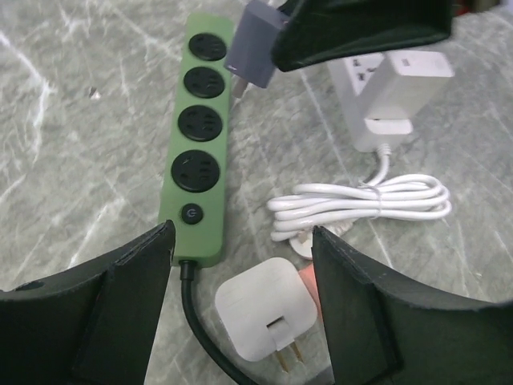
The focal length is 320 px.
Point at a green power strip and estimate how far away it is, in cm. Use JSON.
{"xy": [193, 188], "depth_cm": 23.0}
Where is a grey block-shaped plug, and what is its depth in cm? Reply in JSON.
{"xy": [248, 60], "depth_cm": 17.0}
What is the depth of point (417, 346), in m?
0.06
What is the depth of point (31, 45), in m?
0.30
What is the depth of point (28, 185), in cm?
24.0
